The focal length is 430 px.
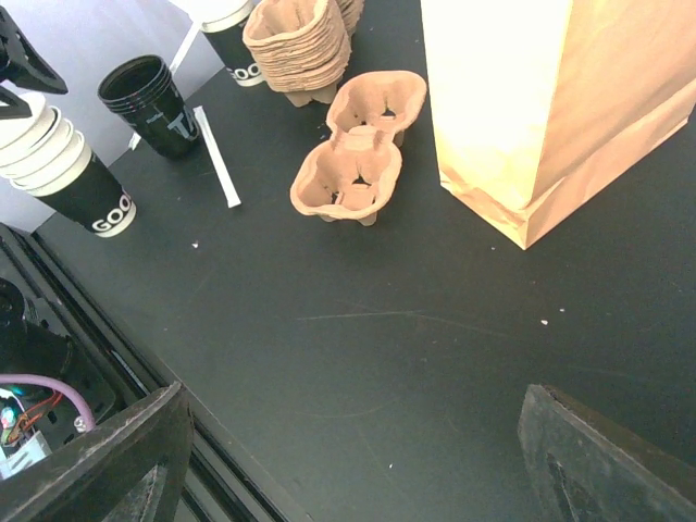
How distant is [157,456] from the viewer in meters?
0.079

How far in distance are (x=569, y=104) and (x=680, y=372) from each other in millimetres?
202

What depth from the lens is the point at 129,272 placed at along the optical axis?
49.3cm

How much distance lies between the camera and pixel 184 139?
22.11 inches

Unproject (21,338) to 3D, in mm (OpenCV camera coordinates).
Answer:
(-281, 67, 367)

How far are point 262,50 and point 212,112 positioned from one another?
0.567ft

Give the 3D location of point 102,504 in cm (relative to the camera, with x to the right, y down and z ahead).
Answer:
(-3.7, 3.7, 6.4)

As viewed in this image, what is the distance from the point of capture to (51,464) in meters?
0.059

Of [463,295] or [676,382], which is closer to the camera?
[676,382]

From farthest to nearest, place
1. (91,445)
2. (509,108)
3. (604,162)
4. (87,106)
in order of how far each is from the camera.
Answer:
(87,106) → (604,162) → (509,108) → (91,445)

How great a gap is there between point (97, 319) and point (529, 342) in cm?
43.9

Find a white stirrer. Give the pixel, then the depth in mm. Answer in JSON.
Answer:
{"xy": [218, 169], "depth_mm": 540}

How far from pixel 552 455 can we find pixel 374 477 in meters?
0.261

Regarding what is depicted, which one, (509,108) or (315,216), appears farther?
(315,216)

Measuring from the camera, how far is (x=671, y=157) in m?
0.383

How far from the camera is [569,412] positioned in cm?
7.6

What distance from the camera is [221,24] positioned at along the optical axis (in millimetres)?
545

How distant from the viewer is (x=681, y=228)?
1.135ft
